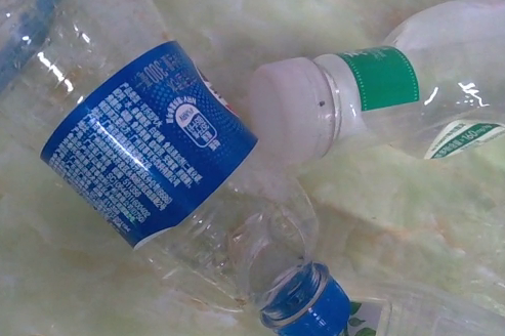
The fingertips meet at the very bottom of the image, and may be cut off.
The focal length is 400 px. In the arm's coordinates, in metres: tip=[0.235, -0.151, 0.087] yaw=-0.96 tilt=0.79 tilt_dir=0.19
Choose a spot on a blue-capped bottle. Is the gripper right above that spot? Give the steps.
Blue-capped bottle: pixel (59, 49)
Going straight down, the gripper lands at: (186, 315)
Gap right in the picture ≈ -0.051 m
Gap up in the picture ≈ 0.076 m
Picture right, in the arm's axes = (cos(yaw), sin(yaw)) = (cos(-0.96), sin(-0.96)) = (0.574, -0.819)
Picture up, in the arm's axes = (-sin(yaw), cos(yaw)) = (0.819, 0.574)
Move = gap right · picture right + gap up · picture up = -0.051 · (0.574, -0.819) + 0.076 · (0.819, 0.574) = (0.033, 0.085) m
New position = tip + move = (0.235, -0.151) + (0.033, 0.085) = (0.268, -0.066) m
Length of the move = √(0.033² + 0.085²) = 0.091 m
Lined up (within 0.02 m)? 0.091 ≥ 0.02, so no
